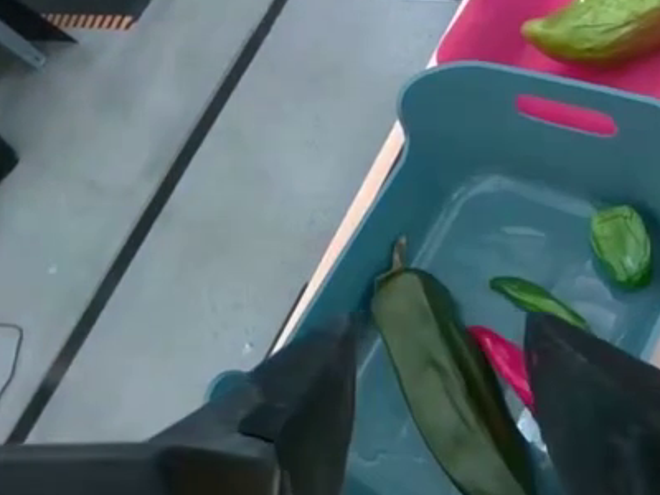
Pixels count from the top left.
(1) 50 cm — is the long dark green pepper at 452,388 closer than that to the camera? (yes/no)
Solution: Yes
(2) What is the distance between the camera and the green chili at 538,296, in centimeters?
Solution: 24.8 cm
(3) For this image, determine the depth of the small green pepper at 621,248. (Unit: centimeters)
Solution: 22.6 cm
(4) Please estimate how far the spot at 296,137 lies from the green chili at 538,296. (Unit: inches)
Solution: 53.8 in
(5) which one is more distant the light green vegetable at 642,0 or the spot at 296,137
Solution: The spot at 296,137
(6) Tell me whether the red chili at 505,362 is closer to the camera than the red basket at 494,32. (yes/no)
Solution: Yes
